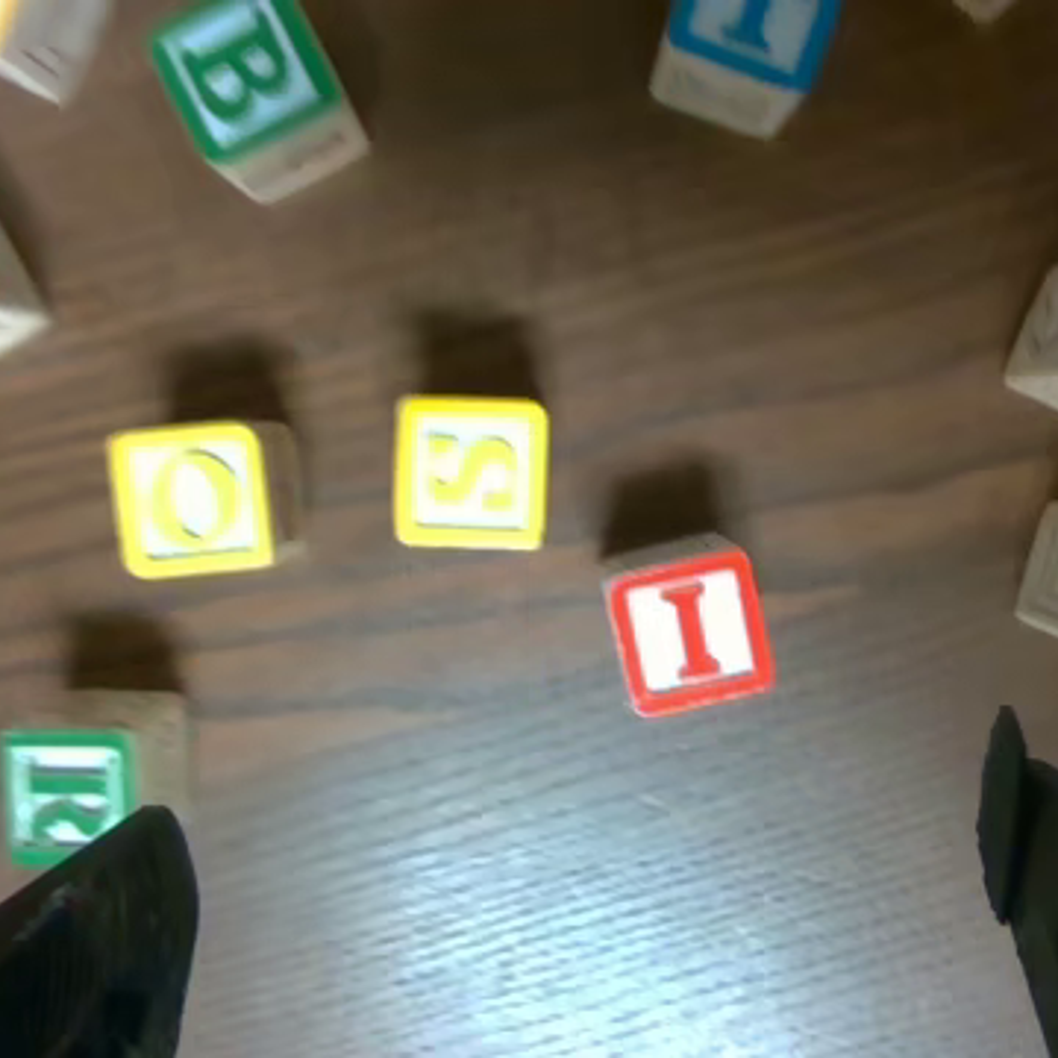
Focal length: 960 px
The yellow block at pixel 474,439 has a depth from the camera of 19 centimeters.
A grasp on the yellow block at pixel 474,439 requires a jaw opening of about 3 centimeters.
